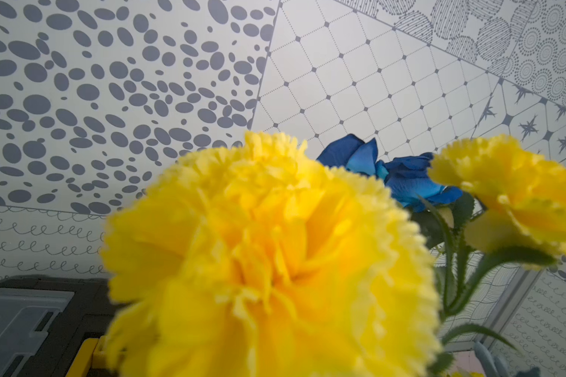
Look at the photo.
For alignment with the blue tulip at 352,153, how much vertical motion in the tool frame does the gripper need? Answer in centimeters. Leave out the unit. Positive means up. Answer: +1.4
What is the lateral distance, with direction, from the gripper tips to the blue tulip at 352,153? Answer in centimeters. Leave out the unit. Count right as positive. Answer: +5.4
